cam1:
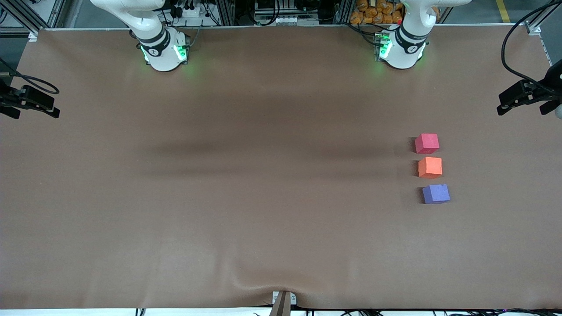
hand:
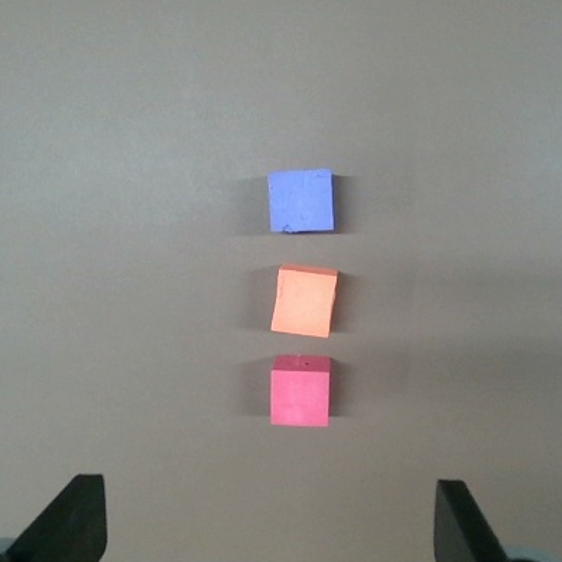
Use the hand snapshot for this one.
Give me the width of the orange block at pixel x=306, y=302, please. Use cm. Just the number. 5.9
